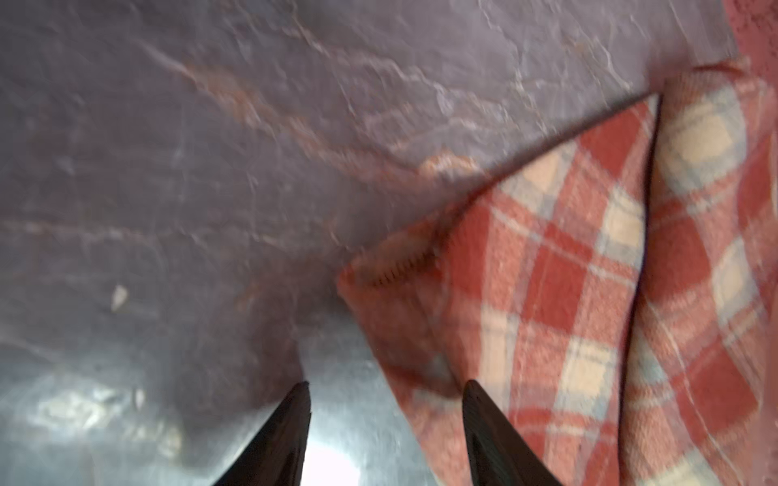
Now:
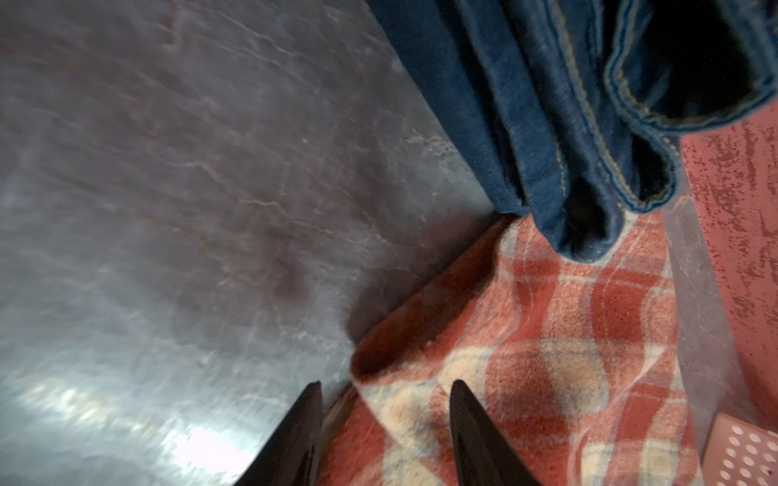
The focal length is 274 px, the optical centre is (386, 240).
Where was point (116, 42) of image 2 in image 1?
out of view
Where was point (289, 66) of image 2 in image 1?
out of view
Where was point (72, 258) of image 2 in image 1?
out of view
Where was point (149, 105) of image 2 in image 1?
out of view
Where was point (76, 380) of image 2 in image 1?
out of view
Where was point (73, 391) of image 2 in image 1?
out of view
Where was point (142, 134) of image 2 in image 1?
out of view
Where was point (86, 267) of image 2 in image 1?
out of view
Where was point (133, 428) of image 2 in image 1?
out of view
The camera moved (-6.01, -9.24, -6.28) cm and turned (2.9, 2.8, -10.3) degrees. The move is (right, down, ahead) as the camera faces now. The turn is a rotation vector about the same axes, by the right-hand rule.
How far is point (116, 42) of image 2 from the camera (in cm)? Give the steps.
Match in image 1: out of view, so can't triangulate
Depth ≈ 8.8 cm
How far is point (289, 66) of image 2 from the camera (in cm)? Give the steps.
Match in image 1: out of view, so can't triangulate
Depth ≈ 11.0 cm
